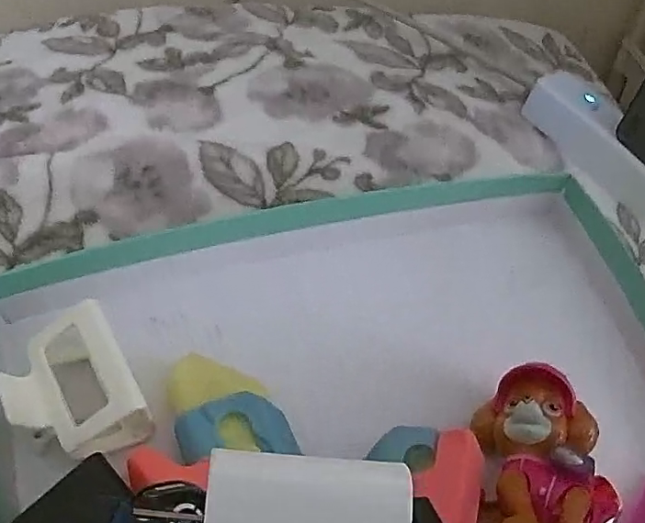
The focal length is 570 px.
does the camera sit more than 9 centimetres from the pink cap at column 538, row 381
Yes.

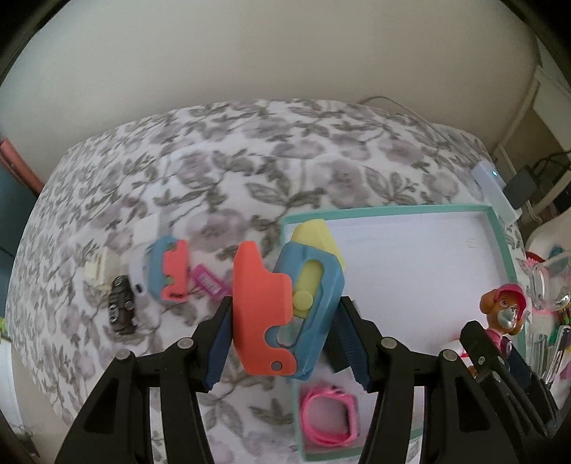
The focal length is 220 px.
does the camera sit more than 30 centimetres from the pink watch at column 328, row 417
No.

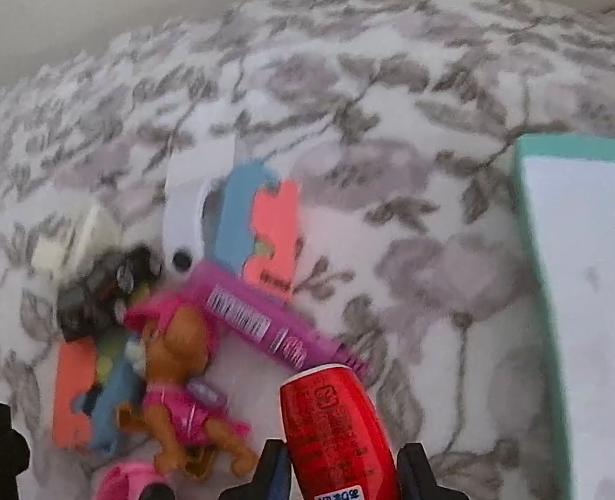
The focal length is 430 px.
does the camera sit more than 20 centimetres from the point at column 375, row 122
Yes.

